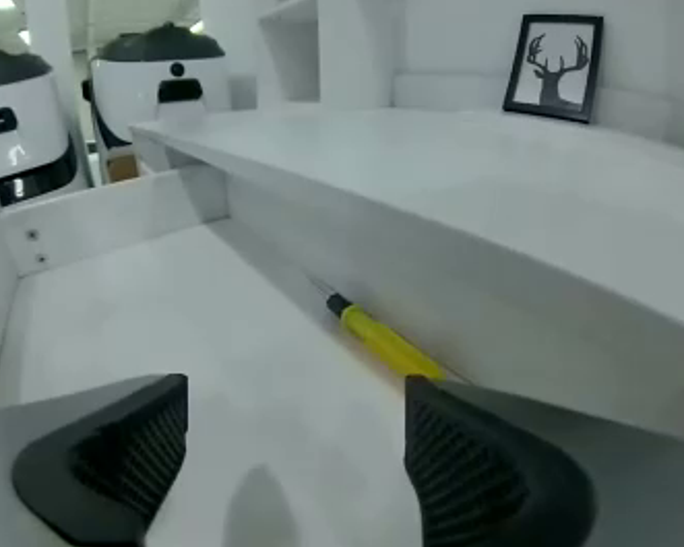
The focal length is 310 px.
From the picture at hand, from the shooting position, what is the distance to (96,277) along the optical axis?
27.7cm

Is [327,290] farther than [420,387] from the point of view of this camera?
Yes

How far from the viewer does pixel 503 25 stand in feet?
1.62

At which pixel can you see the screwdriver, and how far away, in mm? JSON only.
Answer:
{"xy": [389, 341], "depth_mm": 223}

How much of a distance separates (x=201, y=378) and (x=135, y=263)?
0.20 m

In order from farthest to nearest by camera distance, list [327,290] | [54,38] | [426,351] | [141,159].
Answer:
[54,38] → [141,159] → [327,290] → [426,351]

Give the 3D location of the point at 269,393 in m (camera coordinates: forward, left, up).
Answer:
(0.196, 0.045, -0.078)

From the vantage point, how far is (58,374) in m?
0.17

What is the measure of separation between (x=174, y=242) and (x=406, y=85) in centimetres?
66.1

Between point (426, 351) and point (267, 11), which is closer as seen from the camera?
point (426, 351)

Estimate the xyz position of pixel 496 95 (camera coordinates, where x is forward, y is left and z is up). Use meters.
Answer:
(0.557, -0.329, 0.348)

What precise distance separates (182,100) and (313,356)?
1.15 meters

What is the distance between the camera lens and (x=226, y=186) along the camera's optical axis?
40.2cm

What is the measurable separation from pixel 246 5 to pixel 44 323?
4.962ft

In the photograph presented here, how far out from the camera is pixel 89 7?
2.35 meters

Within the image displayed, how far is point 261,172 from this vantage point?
170 mm

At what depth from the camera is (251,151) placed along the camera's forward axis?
0.20 meters

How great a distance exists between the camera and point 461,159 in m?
0.19
